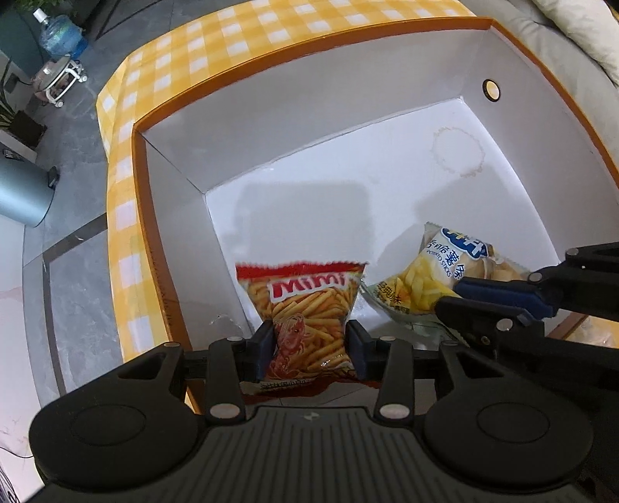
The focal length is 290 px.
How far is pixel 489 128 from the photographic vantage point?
0.771 feet

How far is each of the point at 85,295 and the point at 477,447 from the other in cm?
99.9

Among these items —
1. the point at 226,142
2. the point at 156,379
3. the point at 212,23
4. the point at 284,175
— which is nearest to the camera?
the point at 156,379

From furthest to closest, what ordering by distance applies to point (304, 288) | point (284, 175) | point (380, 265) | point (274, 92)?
point (284, 175) > point (380, 265) > point (274, 92) > point (304, 288)

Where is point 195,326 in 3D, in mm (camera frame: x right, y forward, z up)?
(-59, 137, -35)

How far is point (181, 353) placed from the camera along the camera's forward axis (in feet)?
0.286

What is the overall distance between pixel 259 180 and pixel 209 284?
0.112 metres

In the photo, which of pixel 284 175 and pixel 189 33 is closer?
pixel 284 175

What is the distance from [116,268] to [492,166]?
1.282 ft

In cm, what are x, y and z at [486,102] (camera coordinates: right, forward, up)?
(17.6, 21.9, 15.7)

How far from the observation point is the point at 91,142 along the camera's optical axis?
842 mm

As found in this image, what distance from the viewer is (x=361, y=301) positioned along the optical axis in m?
0.218

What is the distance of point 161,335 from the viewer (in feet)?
0.748

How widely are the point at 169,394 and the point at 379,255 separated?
19.2cm

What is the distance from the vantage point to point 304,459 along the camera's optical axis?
1.80 inches

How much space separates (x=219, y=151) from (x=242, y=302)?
0.121m

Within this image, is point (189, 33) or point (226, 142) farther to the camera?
point (189, 33)

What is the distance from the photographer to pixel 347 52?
0.159 m

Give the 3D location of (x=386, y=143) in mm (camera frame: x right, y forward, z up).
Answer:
(70, 246, 107)

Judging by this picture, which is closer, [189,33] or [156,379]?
[156,379]

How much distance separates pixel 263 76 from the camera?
15.6 centimetres

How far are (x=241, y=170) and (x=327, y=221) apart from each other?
89 mm

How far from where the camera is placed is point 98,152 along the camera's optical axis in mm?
821
